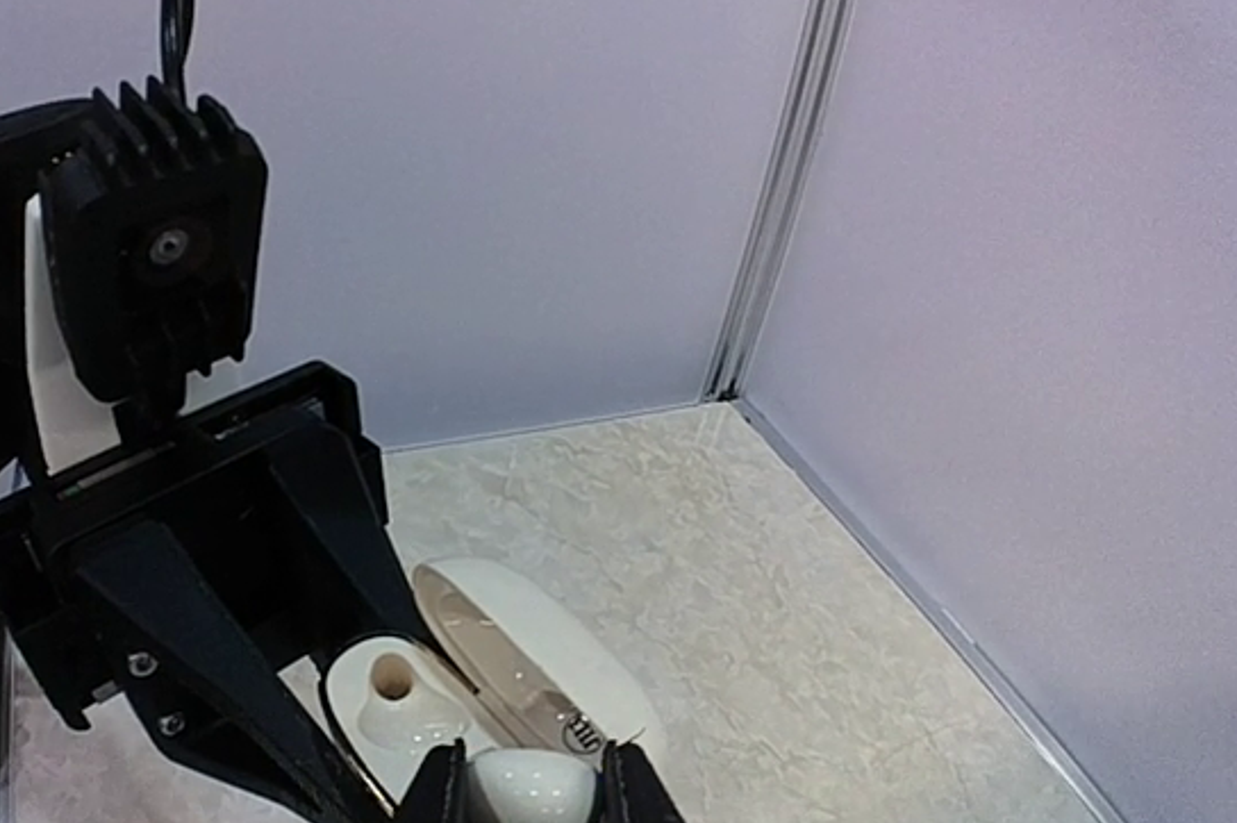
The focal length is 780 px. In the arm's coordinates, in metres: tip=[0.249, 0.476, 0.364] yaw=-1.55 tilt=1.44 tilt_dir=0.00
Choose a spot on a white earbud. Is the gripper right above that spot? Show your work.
White earbud: pixel (533, 796)
Where the gripper would land: (533, 778)
Gap right in the picture ~ -0.001 m
Gap up in the picture ~ -0.008 m
Picture right, in the arm's axes = (cos(yaw), sin(yaw)) = (cos(-1.55), sin(-1.55)) = (0.021, -1.000)
Picture up, in the arm's axes = (-sin(yaw), cos(yaw)) = (1.000, 0.021)
Move = gap right * picture right + gap up * picture up = -0.001 * (0.021, -1.000) + (-0.008) * (1.000, 0.021) = (-0.008, 0.001) m
Target = tip + move = (0.249, 0.476) + (-0.008, 0.001) = (0.241, 0.477) m
Length of the move = sqrt((-0.008)**2 + 0.001**2) = 0.008 m
Lined up (within 0.02 m)? 0.008 < 0.02, so yes
